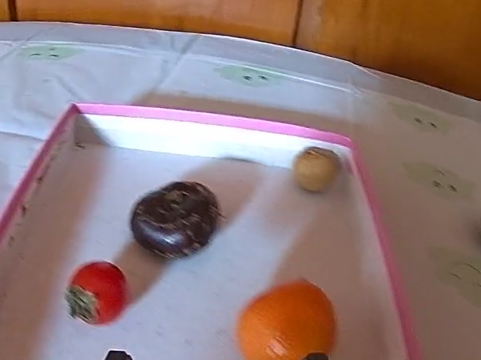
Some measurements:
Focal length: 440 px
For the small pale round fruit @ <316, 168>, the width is 0.03 m.
